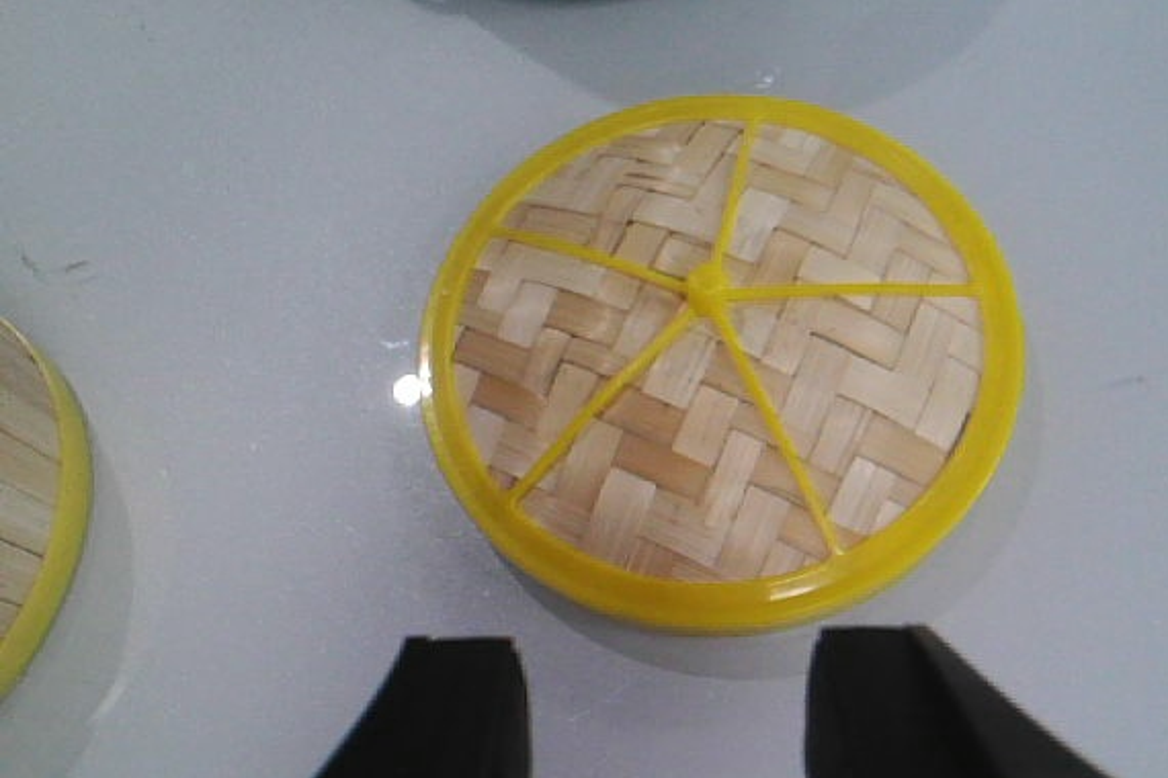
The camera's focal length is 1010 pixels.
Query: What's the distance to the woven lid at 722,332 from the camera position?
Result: around 353 millimetres
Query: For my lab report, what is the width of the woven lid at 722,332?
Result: around 219 millimetres
